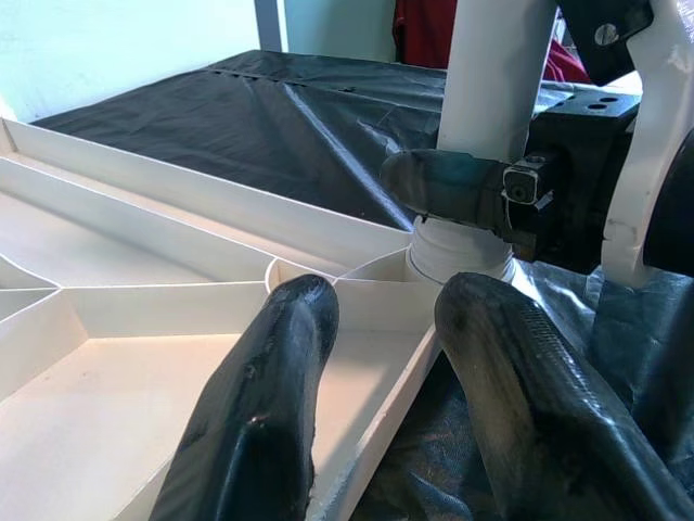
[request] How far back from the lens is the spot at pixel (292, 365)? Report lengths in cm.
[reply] Approximately 6.7 centimetres
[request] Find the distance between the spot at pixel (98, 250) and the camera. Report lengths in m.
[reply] Approximately 0.282 metres
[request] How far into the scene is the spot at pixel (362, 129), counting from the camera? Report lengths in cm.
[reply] Approximately 43.1 centimetres
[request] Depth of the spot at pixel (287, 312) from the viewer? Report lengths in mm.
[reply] Approximately 81 millimetres
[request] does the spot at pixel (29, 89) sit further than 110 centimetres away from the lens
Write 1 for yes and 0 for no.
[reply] 0
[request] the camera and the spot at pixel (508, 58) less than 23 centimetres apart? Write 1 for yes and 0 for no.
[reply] 1
